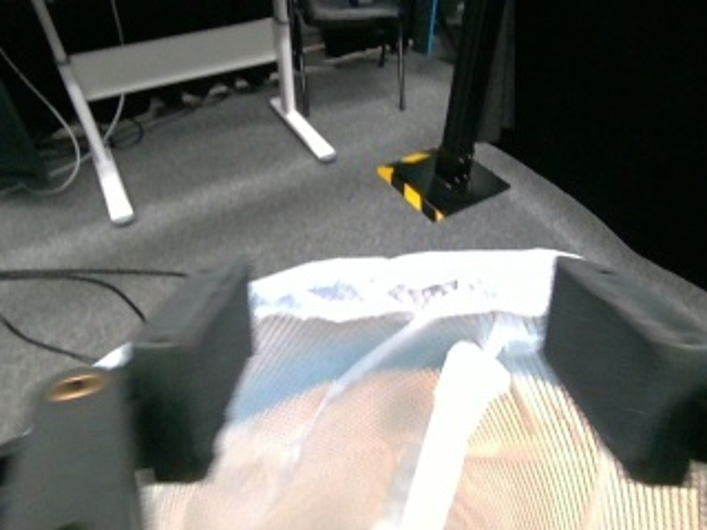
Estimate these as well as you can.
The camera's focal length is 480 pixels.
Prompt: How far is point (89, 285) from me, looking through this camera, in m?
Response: 1.39

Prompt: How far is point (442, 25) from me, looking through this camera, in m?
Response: 2.44

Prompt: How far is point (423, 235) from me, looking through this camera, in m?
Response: 1.54

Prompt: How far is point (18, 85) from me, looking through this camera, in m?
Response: 1.61

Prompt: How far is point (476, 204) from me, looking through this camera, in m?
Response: 1.65

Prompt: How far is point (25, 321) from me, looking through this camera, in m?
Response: 1.30

